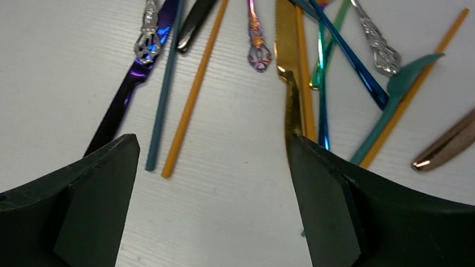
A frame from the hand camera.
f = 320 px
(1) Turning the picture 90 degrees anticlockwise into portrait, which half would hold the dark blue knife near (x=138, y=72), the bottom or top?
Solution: bottom
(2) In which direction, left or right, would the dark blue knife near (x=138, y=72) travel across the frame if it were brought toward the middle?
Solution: right
